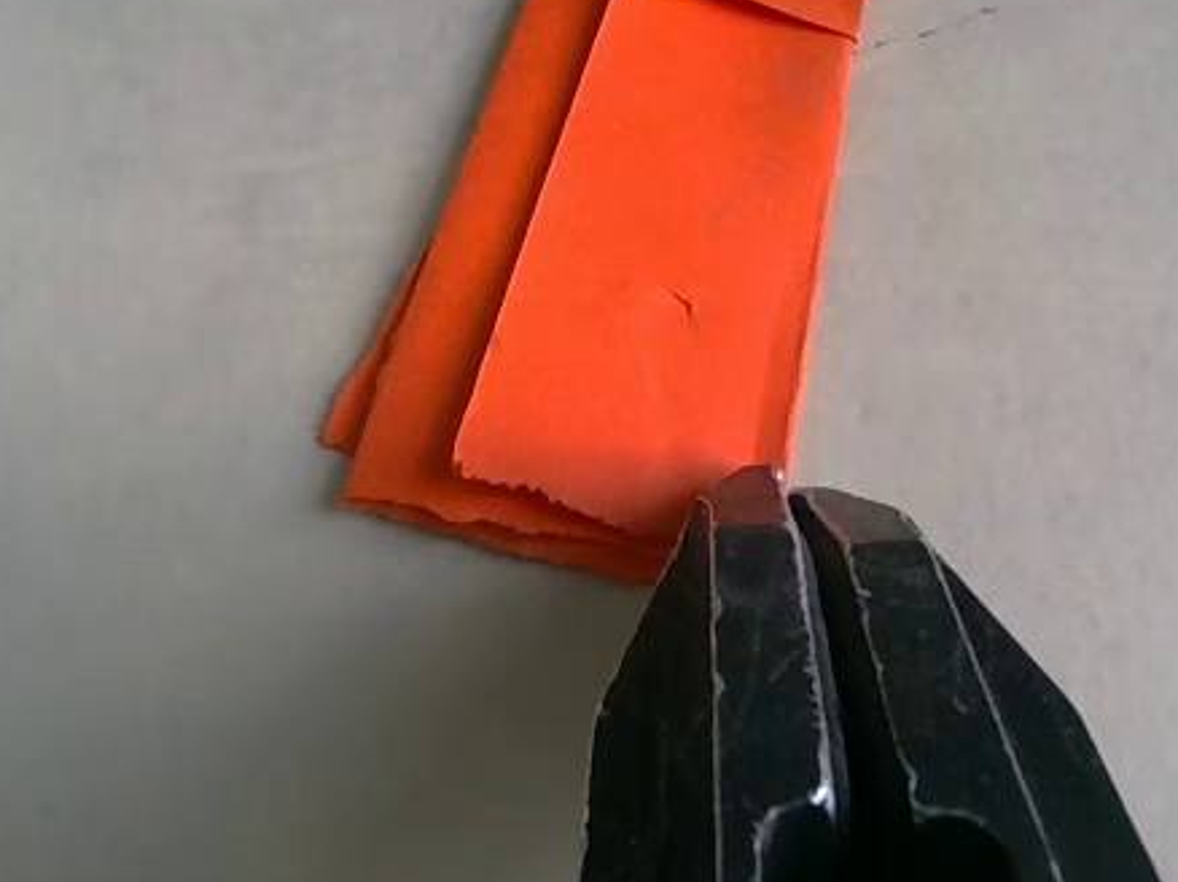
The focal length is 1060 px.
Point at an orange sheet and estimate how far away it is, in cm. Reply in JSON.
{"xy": [587, 353], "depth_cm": 11.2}
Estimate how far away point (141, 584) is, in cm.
10.2
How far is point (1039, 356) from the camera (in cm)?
11.9
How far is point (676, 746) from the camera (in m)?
0.06
